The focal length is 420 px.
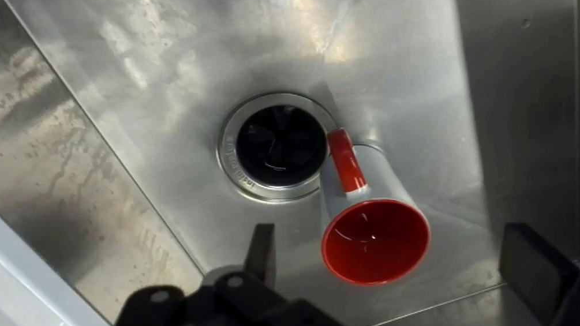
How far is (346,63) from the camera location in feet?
1.20

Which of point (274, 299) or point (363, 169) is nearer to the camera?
point (274, 299)

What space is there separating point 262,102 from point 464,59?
0.18 meters

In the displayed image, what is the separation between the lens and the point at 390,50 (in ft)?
1.19

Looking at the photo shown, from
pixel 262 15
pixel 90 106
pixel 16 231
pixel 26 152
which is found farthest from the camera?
pixel 90 106

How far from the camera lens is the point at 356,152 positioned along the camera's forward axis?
0.39 metres

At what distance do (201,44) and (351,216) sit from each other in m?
0.19

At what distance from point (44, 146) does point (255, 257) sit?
240 millimetres

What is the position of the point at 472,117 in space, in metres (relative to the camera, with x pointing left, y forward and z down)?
(-0.174, 0.397, -0.043)

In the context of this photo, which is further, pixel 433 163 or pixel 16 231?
pixel 433 163

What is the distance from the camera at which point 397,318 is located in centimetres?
52.9

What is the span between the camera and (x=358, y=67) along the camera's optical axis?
36.9 centimetres

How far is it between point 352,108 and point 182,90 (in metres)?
0.15

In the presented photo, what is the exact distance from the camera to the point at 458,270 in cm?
49.4

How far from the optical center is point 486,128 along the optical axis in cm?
40.3

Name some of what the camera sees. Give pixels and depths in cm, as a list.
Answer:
- red-and-white mug (376, 226): 37.7 cm

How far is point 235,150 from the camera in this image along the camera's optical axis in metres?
0.41

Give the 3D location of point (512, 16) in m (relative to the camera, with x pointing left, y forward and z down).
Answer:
(-0.187, 0.353, -0.123)
